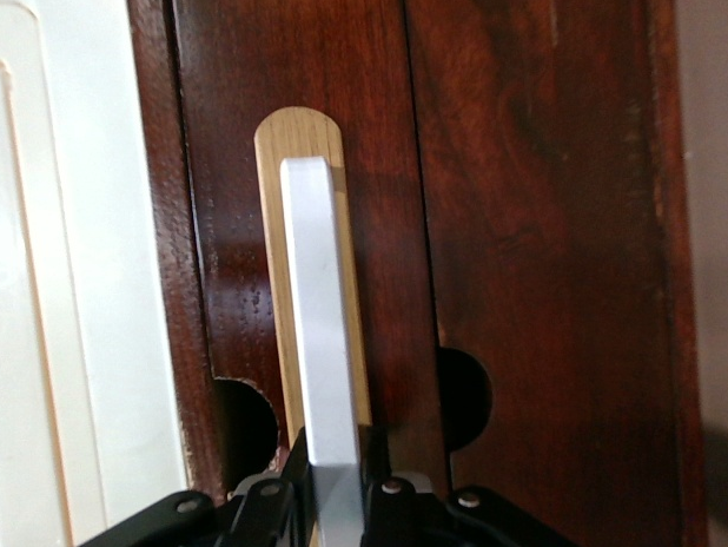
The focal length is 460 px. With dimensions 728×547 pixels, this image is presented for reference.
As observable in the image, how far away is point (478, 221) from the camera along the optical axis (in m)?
0.16

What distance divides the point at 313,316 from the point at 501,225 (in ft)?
0.26

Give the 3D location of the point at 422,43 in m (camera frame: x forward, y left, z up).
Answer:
(0.159, -0.020, 0.080)

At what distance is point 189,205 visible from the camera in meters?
0.16

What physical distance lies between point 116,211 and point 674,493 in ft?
0.77

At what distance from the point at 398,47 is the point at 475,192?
0.186 feet

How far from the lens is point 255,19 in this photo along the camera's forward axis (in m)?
0.15

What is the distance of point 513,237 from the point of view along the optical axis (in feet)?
0.55

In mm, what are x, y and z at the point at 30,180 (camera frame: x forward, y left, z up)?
(152, 110, 30)

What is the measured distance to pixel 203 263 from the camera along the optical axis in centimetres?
15.8

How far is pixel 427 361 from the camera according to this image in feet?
0.54

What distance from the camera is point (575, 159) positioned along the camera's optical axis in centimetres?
16.6

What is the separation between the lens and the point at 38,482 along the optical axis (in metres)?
0.16

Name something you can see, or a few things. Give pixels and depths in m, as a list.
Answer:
- cream-white panel (74, 289): 0.155 m
- pale wood strip (300, 134): 0.155 m
